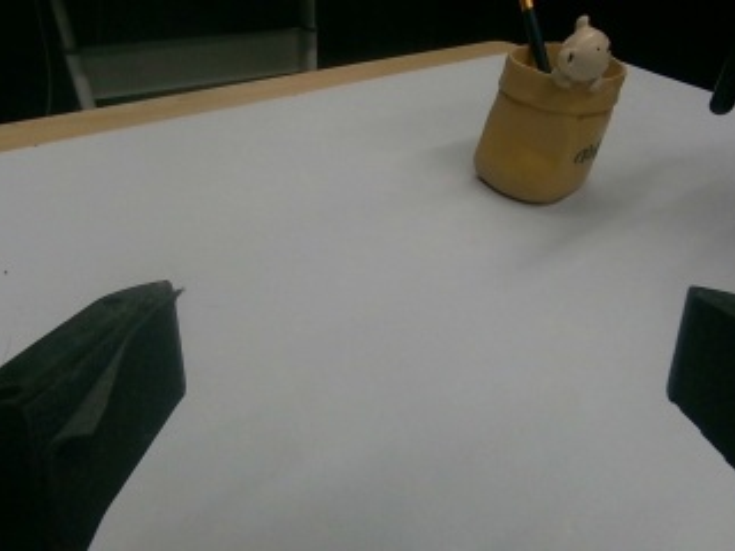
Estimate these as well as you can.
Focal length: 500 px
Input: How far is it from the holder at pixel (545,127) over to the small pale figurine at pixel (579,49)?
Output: 0.046 m
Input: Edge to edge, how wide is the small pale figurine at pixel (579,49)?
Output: 0.027 m
